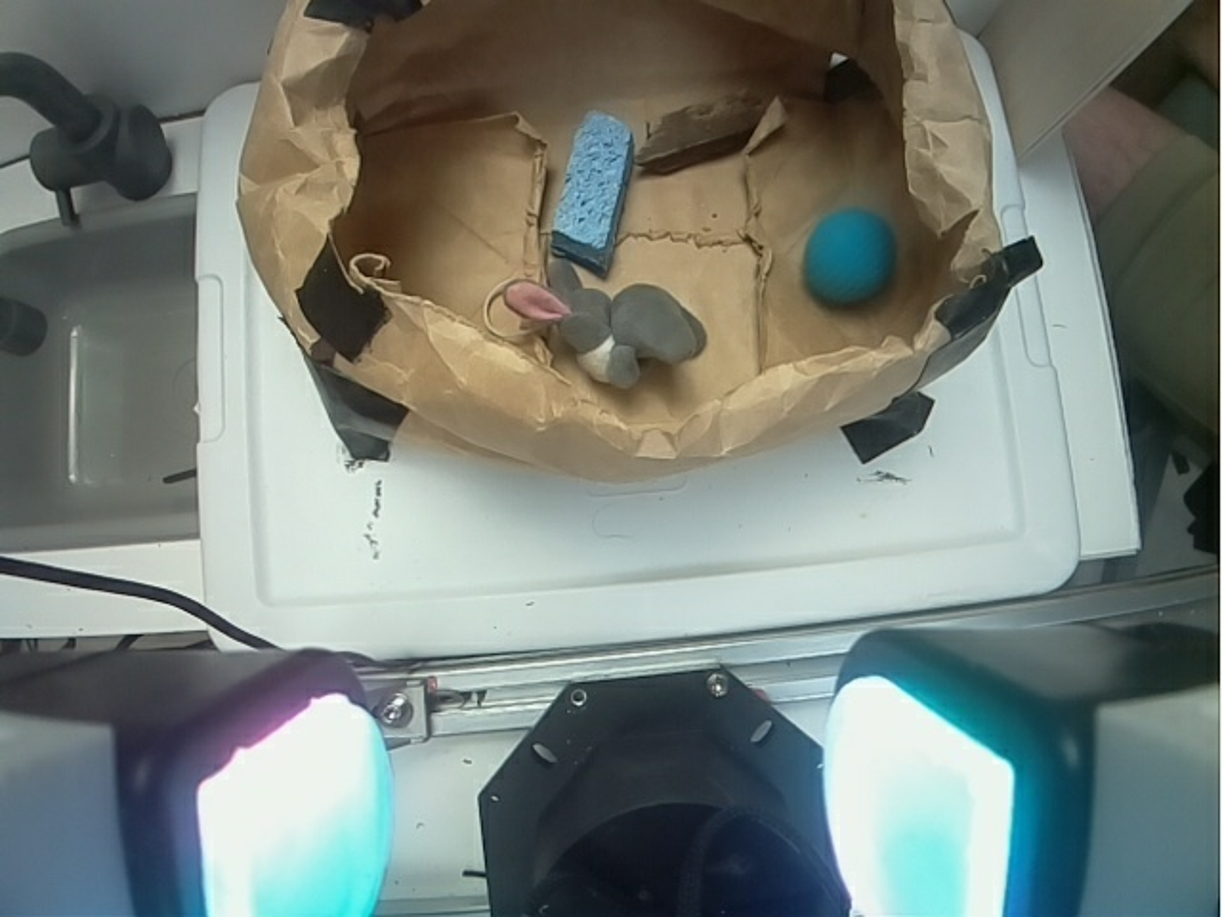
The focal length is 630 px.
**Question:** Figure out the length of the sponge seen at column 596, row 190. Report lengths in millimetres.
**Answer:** It measures roughly 72 millimetres.

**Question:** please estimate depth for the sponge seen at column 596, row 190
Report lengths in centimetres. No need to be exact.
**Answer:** Roughly 28 centimetres from the viewpoint.

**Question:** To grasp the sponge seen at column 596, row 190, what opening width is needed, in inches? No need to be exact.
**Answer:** Just about 1 inch.

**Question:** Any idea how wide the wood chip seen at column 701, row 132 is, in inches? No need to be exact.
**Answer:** Just about 1 inch.

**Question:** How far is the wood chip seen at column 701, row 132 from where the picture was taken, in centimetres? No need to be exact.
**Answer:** Looks like 29 centimetres.

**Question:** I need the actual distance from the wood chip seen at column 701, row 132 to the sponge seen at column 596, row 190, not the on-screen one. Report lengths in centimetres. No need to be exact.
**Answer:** That's roughly 6 centimetres.

